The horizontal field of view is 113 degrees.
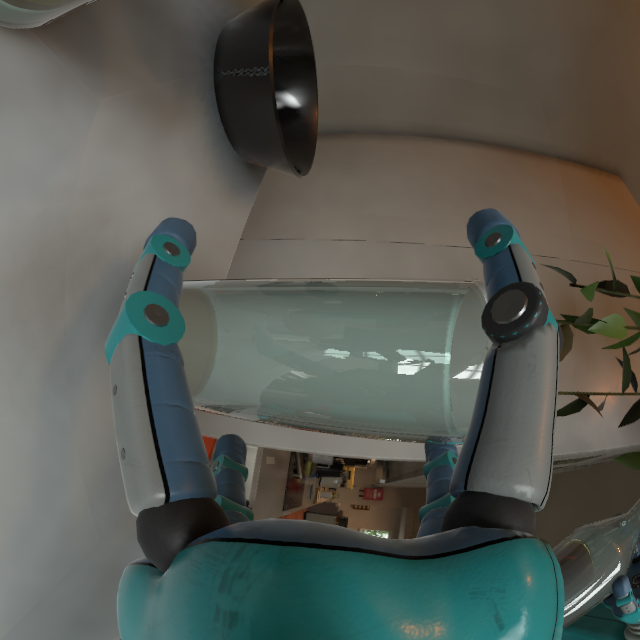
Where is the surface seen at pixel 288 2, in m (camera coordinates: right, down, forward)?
(-0.023, -0.229, 0.154)

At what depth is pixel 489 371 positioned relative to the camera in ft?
0.177

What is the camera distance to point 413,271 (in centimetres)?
44.9

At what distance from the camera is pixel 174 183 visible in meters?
0.137

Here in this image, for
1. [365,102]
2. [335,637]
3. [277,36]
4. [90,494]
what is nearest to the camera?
[335,637]

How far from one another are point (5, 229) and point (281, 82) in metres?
0.270

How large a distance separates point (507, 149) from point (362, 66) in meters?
0.380

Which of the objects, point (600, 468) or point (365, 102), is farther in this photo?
point (600, 468)

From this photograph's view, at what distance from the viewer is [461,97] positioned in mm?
529

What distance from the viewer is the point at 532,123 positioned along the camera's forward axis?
52.9 centimetres

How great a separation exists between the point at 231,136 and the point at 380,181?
43.7 cm

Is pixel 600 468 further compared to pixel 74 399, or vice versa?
pixel 600 468

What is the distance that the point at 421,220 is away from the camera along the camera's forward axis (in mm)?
498

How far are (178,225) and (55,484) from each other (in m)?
0.096

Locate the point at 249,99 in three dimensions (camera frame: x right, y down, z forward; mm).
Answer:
(-39, -123, 151)

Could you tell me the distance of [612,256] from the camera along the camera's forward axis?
16.82 inches

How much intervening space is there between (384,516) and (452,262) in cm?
899.2

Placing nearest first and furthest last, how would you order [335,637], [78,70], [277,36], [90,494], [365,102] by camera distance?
[335,637] < [78,70] < [90,494] < [277,36] < [365,102]

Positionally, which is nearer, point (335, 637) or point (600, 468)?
point (335, 637)

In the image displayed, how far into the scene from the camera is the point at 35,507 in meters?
0.061

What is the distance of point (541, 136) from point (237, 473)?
0.851m

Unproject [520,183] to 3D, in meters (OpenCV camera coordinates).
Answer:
(0.408, -0.278, 0.535)

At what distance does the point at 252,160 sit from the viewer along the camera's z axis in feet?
0.675
